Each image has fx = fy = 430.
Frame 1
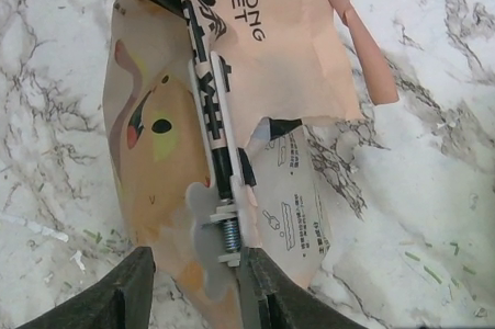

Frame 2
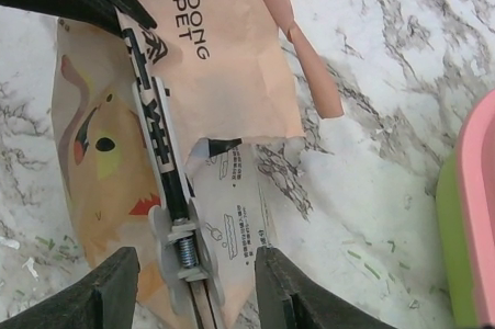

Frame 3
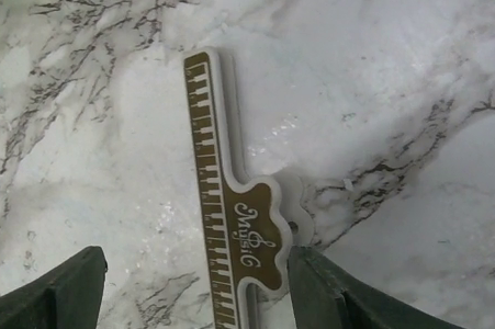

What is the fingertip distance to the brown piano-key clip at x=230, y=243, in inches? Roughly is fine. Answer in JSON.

{"value_in": 1}

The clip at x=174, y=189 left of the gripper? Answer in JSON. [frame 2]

{"value": true}

